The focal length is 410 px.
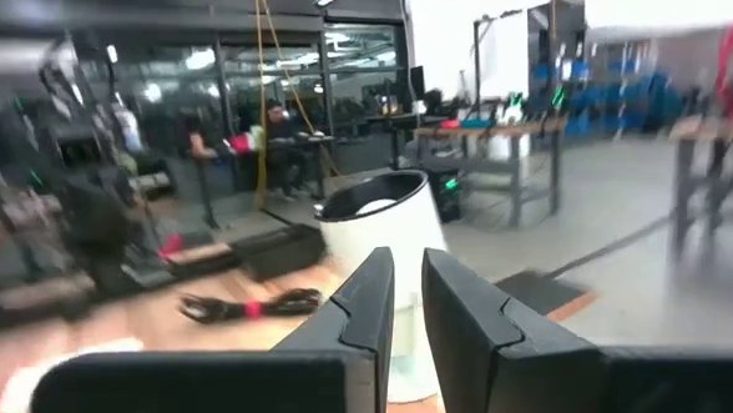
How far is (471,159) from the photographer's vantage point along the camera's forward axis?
363.2 cm

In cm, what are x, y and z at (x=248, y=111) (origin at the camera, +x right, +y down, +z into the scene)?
(-131.6, -106.2, 455.6)

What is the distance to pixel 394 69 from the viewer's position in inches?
203.14

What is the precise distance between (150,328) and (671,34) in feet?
18.967

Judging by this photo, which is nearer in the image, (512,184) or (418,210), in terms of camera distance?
(418,210)

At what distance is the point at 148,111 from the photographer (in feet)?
13.793

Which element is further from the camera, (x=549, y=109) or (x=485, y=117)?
(x=485, y=117)

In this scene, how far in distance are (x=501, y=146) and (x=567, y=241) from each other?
1.003m

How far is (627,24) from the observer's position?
4.498 meters

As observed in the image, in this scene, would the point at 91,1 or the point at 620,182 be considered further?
the point at 620,182

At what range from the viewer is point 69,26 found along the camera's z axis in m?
3.865

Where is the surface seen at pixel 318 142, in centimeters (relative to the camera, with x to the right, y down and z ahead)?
(-53.8, -71.8, 458.9)

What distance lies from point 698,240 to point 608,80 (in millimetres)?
2756

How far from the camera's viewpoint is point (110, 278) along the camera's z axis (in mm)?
653

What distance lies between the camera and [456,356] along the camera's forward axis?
3.06 inches

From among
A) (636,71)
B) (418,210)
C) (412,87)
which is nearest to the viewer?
(418,210)

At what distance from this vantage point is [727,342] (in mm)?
1704

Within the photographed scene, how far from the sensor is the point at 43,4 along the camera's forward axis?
3761 mm

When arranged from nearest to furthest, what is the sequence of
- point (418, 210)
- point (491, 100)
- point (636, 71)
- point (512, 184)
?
point (418, 210) < point (512, 184) < point (491, 100) < point (636, 71)

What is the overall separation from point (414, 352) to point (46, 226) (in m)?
0.455

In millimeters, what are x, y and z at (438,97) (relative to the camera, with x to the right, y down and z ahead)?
(750, -1134, 4208)

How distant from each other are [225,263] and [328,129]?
4340 mm

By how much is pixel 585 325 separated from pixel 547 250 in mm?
986
